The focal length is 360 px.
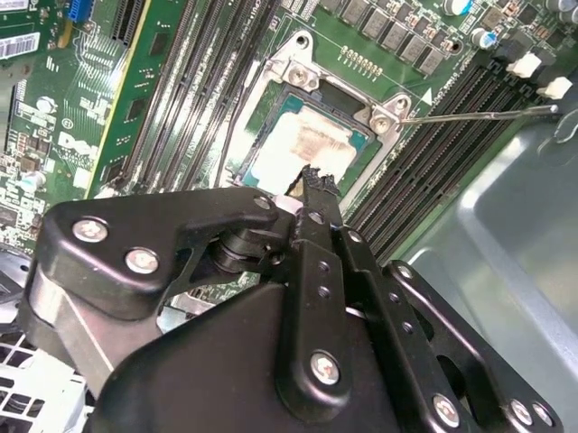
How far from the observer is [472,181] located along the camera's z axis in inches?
7.79

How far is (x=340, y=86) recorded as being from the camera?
0.164 meters

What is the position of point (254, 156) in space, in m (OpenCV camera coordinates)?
(-0.017, -0.030, 0.183)

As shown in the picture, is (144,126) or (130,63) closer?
(130,63)

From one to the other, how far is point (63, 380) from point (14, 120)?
171mm

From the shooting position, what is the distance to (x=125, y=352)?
6.1 cm

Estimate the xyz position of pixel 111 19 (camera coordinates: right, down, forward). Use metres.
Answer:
(-0.074, -0.083, 0.150)

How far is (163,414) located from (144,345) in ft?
0.048

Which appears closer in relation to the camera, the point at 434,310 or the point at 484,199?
the point at 434,310

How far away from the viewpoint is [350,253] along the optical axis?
0.375ft

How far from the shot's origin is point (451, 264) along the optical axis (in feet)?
0.627

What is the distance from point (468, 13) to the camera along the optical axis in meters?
0.152

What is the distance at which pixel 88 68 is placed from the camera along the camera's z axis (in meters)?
0.160

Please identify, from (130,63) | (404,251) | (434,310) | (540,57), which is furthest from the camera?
(404,251)

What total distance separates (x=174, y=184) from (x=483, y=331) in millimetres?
165

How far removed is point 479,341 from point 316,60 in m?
0.128

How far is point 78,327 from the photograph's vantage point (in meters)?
0.063

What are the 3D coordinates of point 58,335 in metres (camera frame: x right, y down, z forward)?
(-0.045, 0.024, 0.070)

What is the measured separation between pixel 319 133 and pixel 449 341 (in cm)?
10.8

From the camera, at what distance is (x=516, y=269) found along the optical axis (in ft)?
0.516

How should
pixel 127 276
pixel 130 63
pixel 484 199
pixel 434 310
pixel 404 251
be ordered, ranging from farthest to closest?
pixel 404 251
pixel 484 199
pixel 130 63
pixel 434 310
pixel 127 276

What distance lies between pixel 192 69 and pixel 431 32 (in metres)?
0.106
